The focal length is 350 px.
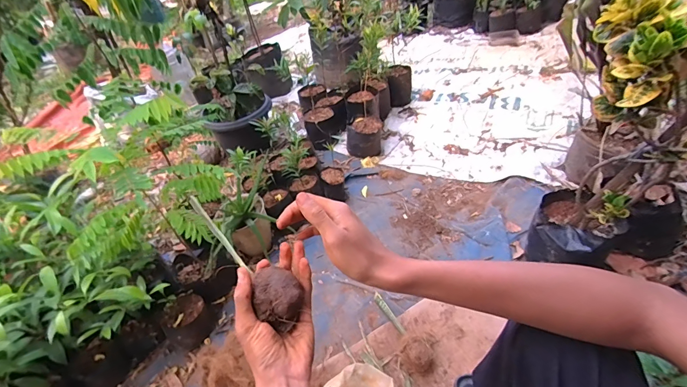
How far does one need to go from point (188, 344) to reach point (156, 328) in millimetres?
128

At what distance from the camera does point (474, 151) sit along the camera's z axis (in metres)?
1.605

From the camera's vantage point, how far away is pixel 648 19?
0.509 meters

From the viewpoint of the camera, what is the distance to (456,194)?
1402 mm

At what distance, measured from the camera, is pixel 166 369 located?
3.267ft

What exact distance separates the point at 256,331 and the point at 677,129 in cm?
83.2

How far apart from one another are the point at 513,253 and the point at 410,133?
836 mm

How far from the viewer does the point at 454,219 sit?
4.263 ft

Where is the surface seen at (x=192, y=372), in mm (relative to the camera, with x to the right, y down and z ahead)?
(-433, 510, 988)

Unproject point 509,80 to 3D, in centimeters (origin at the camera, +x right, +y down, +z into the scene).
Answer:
(97.1, -66.4, 210.7)

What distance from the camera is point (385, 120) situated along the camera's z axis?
1875 millimetres

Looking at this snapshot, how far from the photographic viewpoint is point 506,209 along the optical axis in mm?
1261

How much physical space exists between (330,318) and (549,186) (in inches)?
37.42

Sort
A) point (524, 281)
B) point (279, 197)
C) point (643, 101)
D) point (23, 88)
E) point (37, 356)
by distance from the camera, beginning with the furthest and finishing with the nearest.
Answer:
1. point (23, 88)
2. point (279, 197)
3. point (37, 356)
4. point (643, 101)
5. point (524, 281)

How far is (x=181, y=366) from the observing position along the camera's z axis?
3.273 feet

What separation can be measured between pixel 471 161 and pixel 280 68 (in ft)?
3.057

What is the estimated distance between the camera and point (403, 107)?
1.949 meters

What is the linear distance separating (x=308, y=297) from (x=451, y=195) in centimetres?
110.7

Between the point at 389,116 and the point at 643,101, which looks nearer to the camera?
the point at 643,101

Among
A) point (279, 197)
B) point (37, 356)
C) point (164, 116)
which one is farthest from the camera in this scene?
point (279, 197)

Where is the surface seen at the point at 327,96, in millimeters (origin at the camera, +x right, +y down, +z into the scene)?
(-85, -500, 1809)

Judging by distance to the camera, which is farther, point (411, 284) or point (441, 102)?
point (441, 102)

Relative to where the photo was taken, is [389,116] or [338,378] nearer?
[338,378]
